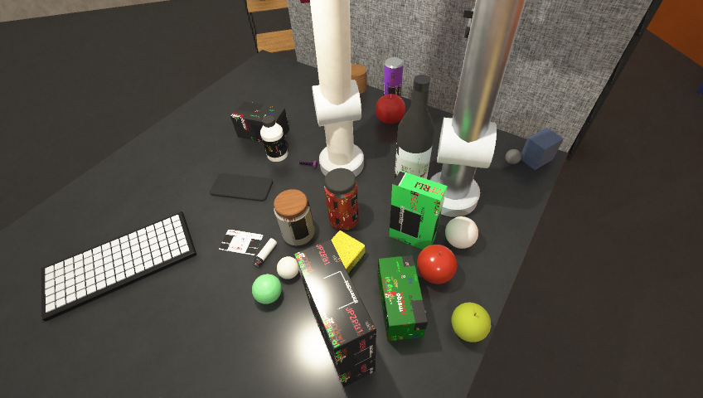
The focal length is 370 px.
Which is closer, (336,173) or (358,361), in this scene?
(358,361)

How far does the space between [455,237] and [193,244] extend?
57.2 cm

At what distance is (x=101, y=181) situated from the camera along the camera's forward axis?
97.7 centimetres

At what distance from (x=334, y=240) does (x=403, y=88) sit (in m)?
0.784

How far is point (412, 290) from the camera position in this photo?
26.28 inches

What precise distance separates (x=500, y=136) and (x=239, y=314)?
79.2cm

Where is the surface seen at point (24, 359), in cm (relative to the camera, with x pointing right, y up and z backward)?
(-60.7, -29.7, -69.5)

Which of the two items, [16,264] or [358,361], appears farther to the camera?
[16,264]

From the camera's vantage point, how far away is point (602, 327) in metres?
1.520

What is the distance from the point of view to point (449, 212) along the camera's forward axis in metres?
0.843

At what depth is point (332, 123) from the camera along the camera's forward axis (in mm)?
828

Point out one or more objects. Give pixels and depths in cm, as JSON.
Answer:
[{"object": "ball", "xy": [513, 157], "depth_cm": 92.5}, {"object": "box", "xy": [401, 298], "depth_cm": 65.8}, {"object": "can", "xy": [393, 76], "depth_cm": 103.7}]

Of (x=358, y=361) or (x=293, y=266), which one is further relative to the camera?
(x=293, y=266)

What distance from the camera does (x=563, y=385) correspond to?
1.393 metres

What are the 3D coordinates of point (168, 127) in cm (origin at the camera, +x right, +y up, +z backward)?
(-53.9, 21.1, -110.5)

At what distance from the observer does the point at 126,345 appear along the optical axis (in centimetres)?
70.3

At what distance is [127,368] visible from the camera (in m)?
0.677

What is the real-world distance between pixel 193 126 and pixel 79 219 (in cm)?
38.1
